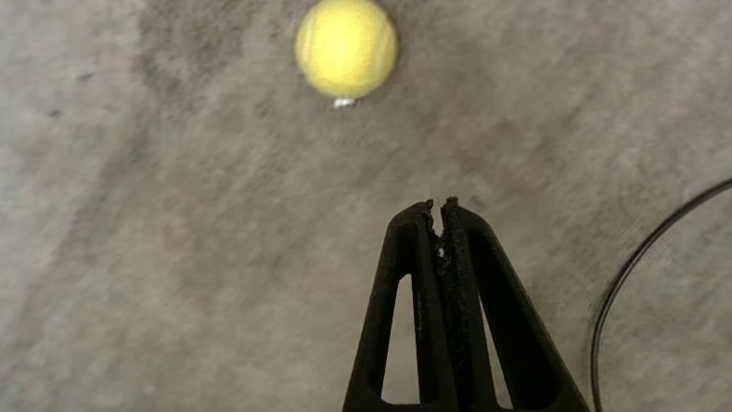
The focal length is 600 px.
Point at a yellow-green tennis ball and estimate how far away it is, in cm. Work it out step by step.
Position in the image: (346, 40)
Edge pixels: (319, 3), (373, 89)
Size in pixels = √((373 − 319)² + (89 − 3)²) = 102 px
Actual size ≈ 6.2 cm
Distance from the camera = focal length × actual size / size in pixels = 600 × 6.2 / 102 = 36.5 cm
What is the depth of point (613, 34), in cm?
43.0
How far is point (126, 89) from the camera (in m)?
0.425
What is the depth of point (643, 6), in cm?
42.4
